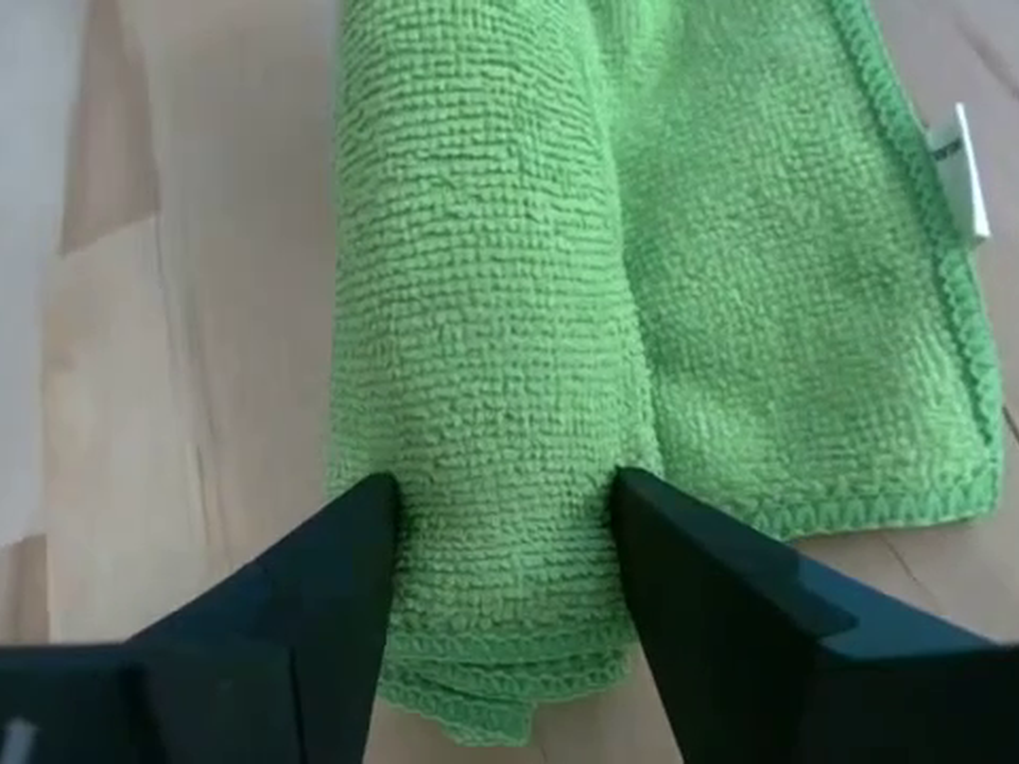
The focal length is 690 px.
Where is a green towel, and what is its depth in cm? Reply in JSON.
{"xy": [661, 289], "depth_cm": 13.8}
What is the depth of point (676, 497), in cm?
9.3
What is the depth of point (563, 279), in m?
0.11
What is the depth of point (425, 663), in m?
0.11
